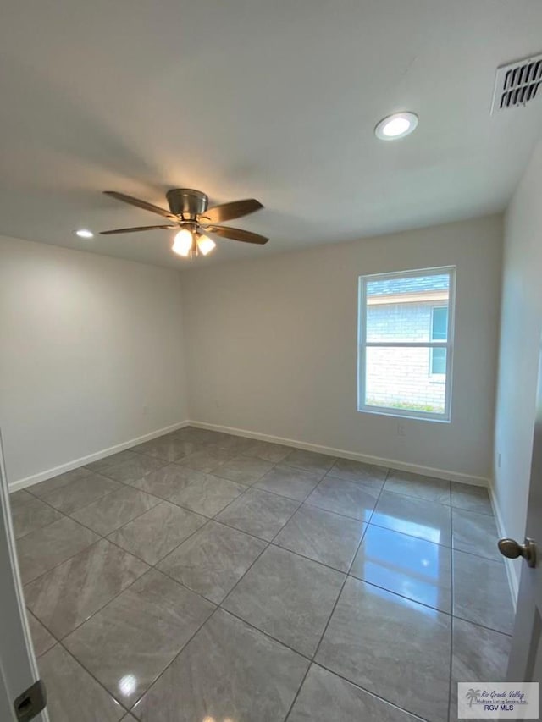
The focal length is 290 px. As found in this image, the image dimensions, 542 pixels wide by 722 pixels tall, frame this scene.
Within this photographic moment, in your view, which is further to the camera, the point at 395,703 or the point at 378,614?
the point at 378,614

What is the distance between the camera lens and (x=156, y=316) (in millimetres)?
4242

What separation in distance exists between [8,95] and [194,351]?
11.7 ft

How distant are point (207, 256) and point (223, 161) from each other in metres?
2.14

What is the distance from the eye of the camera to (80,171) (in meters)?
1.69

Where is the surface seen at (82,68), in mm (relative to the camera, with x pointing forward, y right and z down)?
(1044, -673, -1047)

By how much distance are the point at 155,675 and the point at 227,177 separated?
2.60 m

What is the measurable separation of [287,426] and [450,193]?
2.91 metres

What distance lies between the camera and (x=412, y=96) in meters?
1.20

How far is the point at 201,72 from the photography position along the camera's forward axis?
3.52 feet

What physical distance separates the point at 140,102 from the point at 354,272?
2.47 metres

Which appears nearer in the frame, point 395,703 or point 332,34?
point 332,34

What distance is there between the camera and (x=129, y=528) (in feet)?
7.59

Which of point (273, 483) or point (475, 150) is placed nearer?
point (475, 150)

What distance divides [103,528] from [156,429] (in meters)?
2.05

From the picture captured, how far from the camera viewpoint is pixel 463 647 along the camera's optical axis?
4.60ft

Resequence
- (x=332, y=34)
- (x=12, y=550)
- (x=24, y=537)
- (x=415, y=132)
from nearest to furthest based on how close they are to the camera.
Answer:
(x=12, y=550)
(x=332, y=34)
(x=415, y=132)
(x=24, y=537)

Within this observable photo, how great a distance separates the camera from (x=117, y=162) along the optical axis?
161 centimetres

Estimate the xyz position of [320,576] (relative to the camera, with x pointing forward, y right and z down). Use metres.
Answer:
(1.82, 0.31, 1.35)

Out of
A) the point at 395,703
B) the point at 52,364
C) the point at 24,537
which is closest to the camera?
the point at 395,703

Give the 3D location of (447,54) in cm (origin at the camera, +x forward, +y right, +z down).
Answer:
(102, 62, -107)

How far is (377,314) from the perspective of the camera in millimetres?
3225

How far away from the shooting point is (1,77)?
41.8 inches
